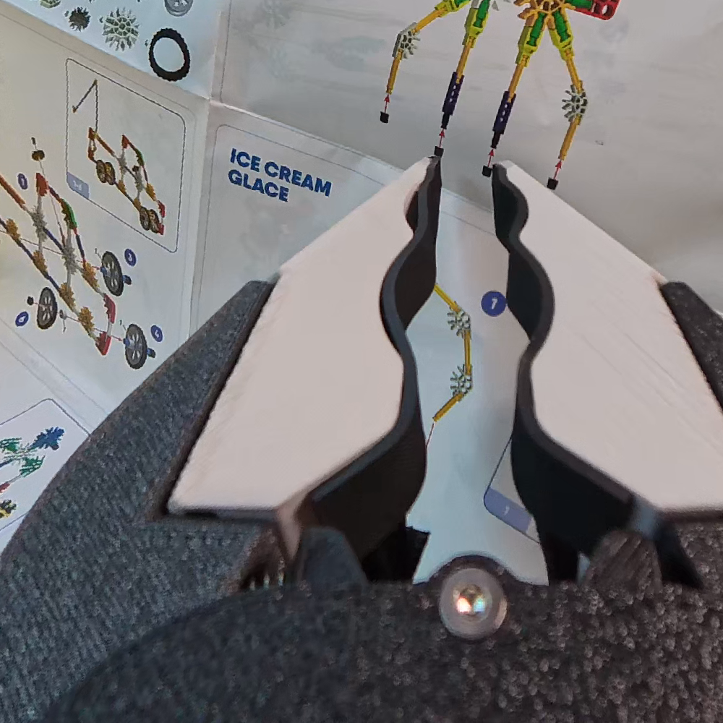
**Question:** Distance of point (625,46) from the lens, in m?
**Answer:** 0.116 m.

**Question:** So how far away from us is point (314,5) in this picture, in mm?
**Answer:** 151 mm.

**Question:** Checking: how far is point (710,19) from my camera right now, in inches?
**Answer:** 4.1 in.

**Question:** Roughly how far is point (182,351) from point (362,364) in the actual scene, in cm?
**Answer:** 2.7 cm.

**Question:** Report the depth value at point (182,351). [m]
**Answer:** 0.092 m.

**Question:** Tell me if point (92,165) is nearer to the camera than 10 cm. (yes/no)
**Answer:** No.

